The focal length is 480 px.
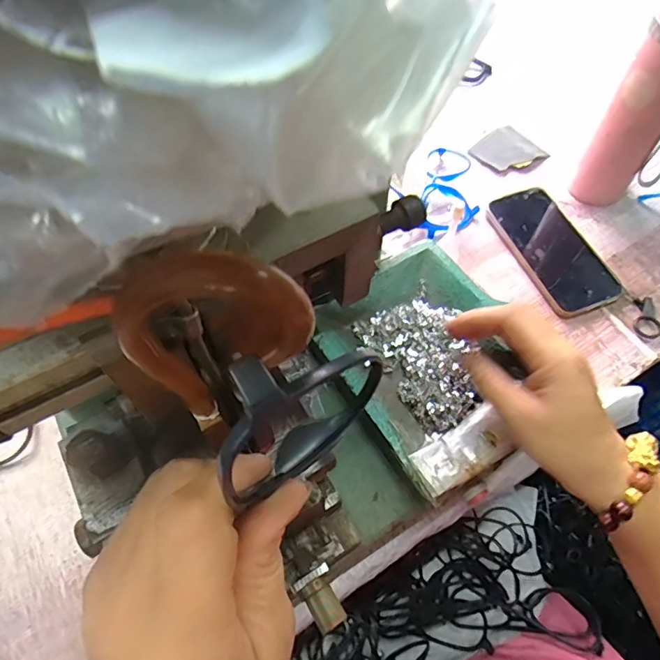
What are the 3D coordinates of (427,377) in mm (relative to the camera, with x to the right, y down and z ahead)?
(78, 38, 386)

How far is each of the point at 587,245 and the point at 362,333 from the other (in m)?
0.293

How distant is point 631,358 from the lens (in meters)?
0.461

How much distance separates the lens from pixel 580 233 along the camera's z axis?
537 mm

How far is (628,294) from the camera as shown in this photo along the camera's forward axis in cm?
49.7

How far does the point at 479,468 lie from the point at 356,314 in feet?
0.516

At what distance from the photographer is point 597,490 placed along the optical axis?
0.291 meters

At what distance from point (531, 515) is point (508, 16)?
3.557 ft

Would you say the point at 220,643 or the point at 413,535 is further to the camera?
the point at 413,535

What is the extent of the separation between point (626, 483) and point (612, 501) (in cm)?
1.4

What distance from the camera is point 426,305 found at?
420 mm

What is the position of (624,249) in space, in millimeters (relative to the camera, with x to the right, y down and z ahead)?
(323, -89, 532)

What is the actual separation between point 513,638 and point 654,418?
0.631m

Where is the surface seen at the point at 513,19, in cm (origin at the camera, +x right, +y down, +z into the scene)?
(41.5, -70.3, 109.7)

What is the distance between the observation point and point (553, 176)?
1.893 feet

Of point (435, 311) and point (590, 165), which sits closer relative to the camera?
point (435, 311)

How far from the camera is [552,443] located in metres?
0.295

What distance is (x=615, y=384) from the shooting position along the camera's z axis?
0.446 metres

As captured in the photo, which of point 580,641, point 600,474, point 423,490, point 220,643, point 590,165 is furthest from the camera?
point 590,165

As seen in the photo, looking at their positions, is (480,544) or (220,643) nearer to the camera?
(220,643)

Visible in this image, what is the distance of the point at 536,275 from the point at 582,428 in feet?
0.824

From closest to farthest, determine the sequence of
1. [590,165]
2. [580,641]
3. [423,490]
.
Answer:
[423,490]
[580,641]
[590,165]

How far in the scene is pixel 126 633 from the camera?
0.140 metres
